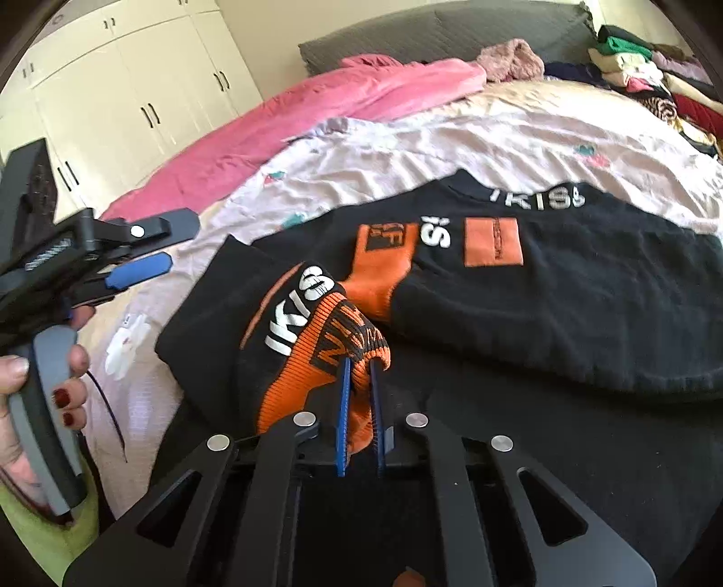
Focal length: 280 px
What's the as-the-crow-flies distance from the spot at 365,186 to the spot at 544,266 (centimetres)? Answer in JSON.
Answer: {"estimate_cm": 22.3}
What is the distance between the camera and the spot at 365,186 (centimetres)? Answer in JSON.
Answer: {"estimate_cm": 30.8}
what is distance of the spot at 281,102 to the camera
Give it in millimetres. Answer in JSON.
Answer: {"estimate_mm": 920}
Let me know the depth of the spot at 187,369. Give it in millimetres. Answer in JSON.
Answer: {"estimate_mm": 161}
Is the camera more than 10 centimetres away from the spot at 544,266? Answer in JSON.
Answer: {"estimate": true}
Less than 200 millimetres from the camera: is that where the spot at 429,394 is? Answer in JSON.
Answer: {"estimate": true}
